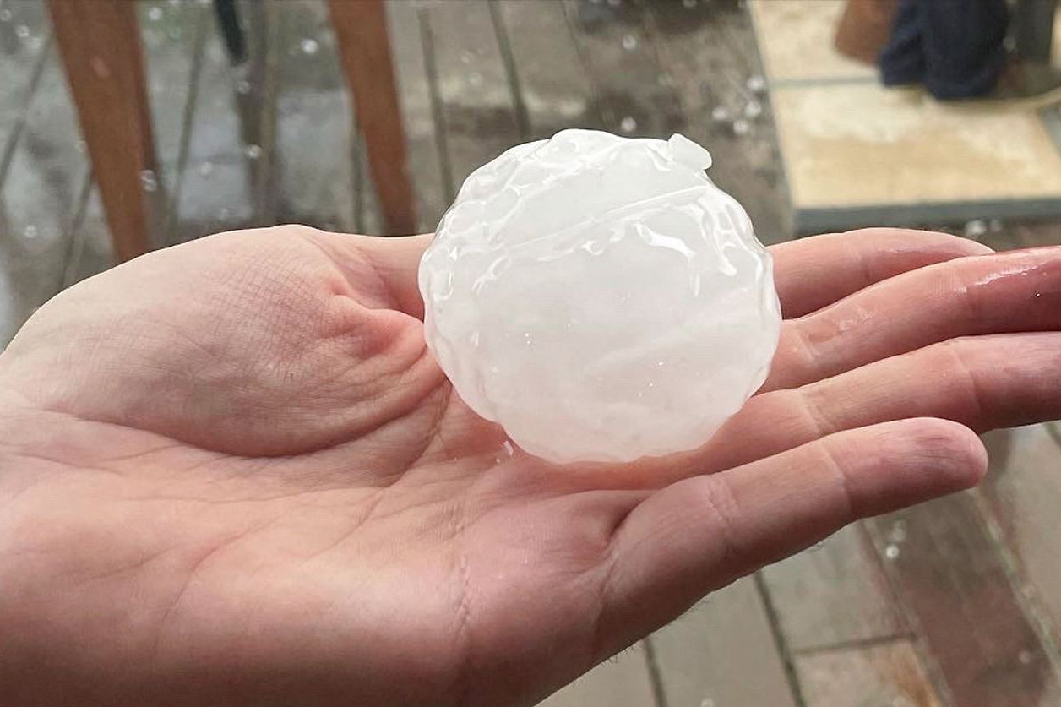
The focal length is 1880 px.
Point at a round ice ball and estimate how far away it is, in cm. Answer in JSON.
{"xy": [599, 296], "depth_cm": 31.1}
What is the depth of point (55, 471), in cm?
30.5
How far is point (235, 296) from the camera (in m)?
0.332
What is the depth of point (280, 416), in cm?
32.6
